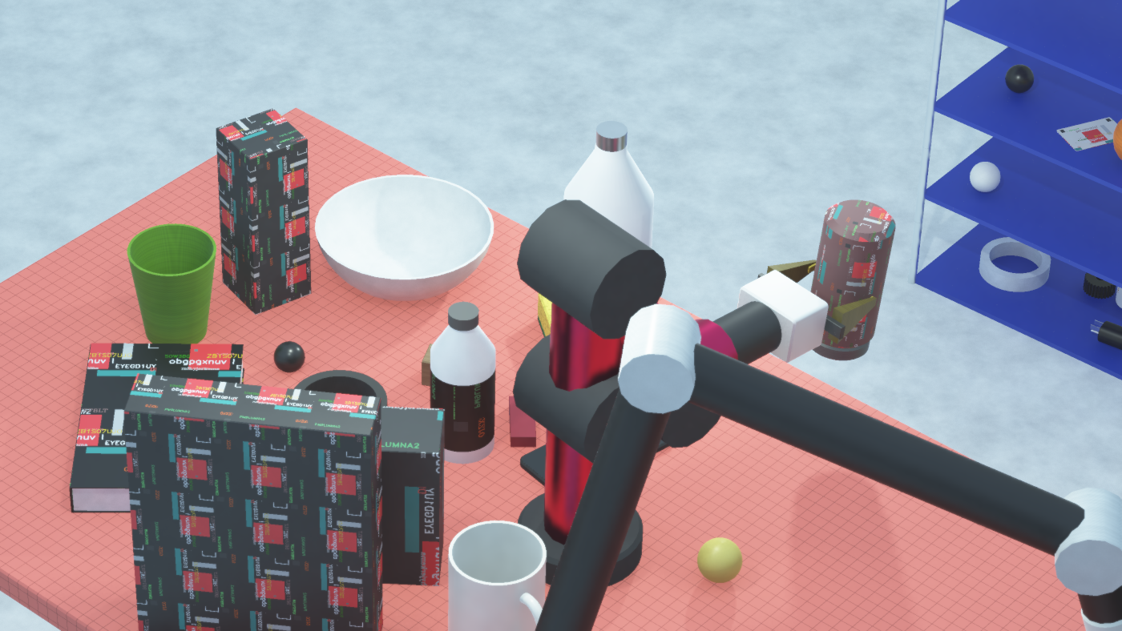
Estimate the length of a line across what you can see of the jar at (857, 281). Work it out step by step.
Physical span: about 6.8 cm
Opposite edges: (814, 273), (883, 287)
Apparent span = sqrt((883 - 814)^2 + (287 - 273)^2) = 70 px
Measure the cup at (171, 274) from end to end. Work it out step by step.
Physical span: about 12.3 cm
Opposite edges: (171, 223), (171, 343)
Apparent span = 343 - 223 = 120 px
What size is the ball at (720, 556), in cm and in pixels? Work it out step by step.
Physical span: about 4.2 cm
Opposite edges: (720, 537), (720, 582)
Apparent span = 582 - 537 = 45 px
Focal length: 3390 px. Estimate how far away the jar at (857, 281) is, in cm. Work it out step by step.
Distance = focal length * physical span / apparent span = 3390 * 6.8 / 70 = 329.3 cm
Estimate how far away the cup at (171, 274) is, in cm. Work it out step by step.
Distance = focal length * physical span / apparent span = 3390 * 12.3 / 120 = 347.5 cm
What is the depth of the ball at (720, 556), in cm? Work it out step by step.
Distance = focal length * physical span / apparent span = 3390 * 4.2 / 45 = 316.4 cm
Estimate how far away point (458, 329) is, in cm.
325.9
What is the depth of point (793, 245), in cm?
491.2
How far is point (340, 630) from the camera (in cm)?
308.5
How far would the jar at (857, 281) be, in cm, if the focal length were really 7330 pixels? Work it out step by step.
Distance = focal length * physical span / apparent span = 7330 * 6.8 / 70 = 712.1 cm
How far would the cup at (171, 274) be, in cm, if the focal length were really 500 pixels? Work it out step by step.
Distance = focal length * physical span / apparent span = 500 * 12.3 / 120 = 51.2 cm
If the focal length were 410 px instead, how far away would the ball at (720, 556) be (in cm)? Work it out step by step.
Distance = focal length * physical span / apparent span = 410 * 4.2 / 45 = 38.3 cm
